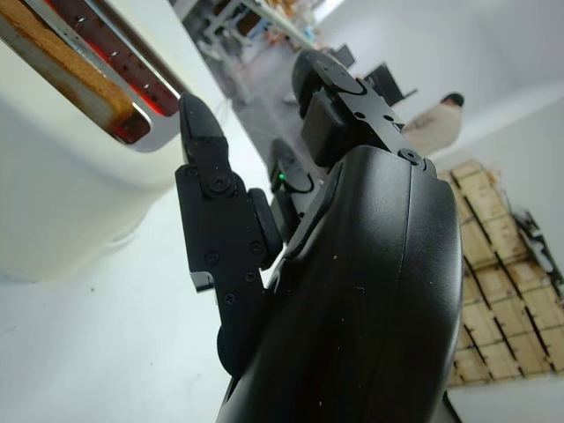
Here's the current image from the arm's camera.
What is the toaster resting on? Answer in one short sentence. The toaster is on a white table.
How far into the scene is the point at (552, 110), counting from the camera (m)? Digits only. 2.323
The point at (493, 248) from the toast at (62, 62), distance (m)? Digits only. 3.100
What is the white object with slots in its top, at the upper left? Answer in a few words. A white toaster
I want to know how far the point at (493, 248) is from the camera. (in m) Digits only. 2.362
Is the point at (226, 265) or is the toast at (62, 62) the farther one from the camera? toast at (62, 62)
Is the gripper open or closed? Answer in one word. Open
